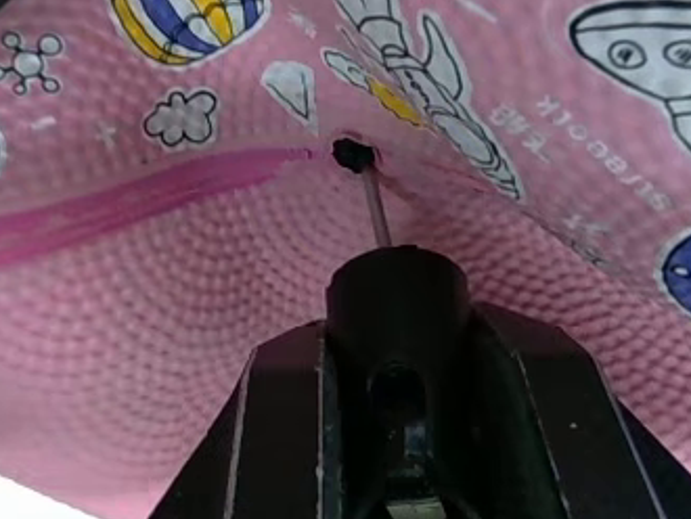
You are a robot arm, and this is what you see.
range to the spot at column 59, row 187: 9.3 cm.
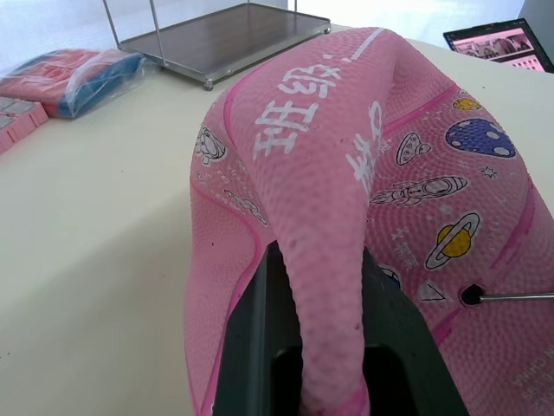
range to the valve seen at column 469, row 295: 10.4 cm.
